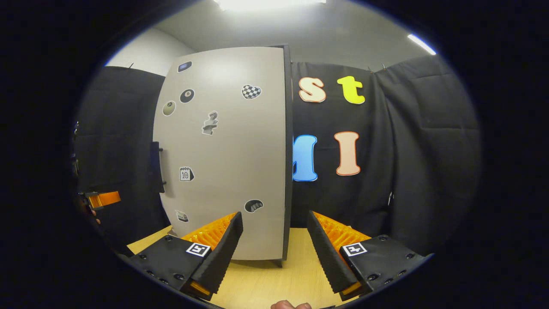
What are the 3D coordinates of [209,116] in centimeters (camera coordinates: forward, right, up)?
(29.5, -16.1, 11.5)

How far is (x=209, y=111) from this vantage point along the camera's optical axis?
11.56 inches

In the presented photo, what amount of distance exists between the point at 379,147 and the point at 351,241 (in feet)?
2.968

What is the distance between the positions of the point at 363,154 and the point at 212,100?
89.1 centimetres

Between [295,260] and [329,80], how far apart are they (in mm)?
1261

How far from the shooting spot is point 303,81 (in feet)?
2.579

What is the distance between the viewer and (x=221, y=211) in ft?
1.061

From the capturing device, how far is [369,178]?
740mm

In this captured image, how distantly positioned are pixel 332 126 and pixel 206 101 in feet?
2.427

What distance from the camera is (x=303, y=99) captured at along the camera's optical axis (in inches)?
31.11

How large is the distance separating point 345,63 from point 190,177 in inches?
53.02

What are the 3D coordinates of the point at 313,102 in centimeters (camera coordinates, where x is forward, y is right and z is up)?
(79.0, 24.9, 40.3)

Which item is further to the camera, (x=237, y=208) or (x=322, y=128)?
(x=322, y=128)

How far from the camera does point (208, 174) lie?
31.2 centimetres

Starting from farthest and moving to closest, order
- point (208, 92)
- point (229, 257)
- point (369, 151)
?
point (369, 151)
point (208, 92)
point (229, 257)

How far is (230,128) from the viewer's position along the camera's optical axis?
30.0cm

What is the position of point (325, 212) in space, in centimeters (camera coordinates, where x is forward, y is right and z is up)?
(81.3, 34.0, -41.8)

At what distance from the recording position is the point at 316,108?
2.597ft

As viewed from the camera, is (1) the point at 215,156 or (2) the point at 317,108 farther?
(2) the point at 317,108

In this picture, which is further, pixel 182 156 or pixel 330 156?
pixel 330 156

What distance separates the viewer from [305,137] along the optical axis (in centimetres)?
79.5

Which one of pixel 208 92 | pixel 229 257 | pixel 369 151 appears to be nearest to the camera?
pixel 229 257

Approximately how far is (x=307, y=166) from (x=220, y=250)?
76.9 cm
